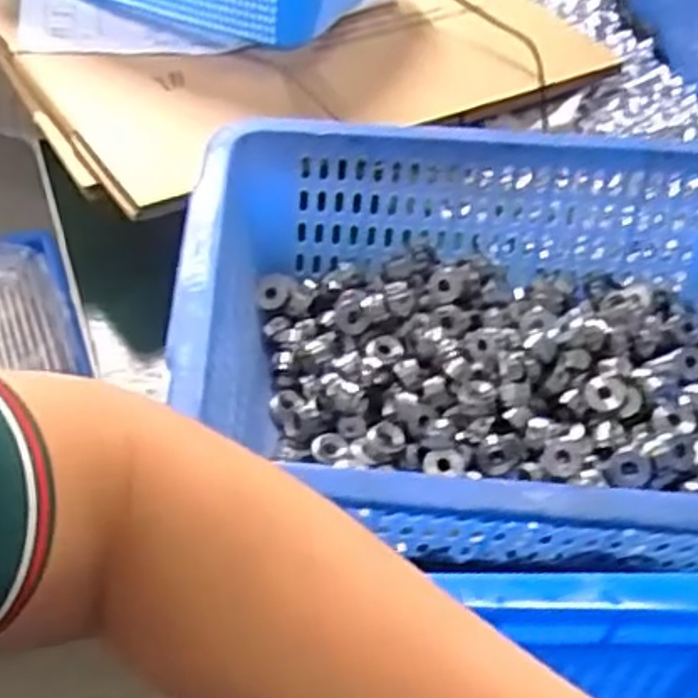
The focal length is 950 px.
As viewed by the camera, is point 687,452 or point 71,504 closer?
point 71,504

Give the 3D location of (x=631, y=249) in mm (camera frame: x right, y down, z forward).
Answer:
(170, -60, 601)

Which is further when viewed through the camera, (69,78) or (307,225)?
(69,78)

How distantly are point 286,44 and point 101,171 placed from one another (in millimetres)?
179

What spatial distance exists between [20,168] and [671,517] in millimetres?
1359

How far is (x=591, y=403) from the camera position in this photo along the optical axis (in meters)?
0.516

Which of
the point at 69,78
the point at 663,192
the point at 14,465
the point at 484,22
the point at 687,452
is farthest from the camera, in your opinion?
the point at 484,22

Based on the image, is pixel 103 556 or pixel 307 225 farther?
pixel 307 225

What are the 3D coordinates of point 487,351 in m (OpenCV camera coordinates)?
(0.075, 0.002, 0.532)

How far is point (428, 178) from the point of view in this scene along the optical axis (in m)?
0.580

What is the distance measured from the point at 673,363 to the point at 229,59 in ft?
1.215

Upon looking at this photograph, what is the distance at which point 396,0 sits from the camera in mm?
768

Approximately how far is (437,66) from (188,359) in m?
0.397

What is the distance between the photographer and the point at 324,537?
29.5cm

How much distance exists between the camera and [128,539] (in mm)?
274

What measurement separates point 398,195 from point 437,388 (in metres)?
0.132

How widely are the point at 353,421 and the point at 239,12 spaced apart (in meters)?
0.328

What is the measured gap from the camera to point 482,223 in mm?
595

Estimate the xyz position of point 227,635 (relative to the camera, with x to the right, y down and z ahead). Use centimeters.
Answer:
(-3.6, 8.4, 27.2)

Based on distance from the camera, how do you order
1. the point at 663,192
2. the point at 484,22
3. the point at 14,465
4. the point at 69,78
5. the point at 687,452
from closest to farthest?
1. the point at 14,465
2. the point at 687,452
3. the point at 663,192
4. the point at 69,78
5. the point at 484,22

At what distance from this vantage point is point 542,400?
522mm

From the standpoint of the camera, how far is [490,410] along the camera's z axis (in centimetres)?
50.8

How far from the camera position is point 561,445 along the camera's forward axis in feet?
1.619
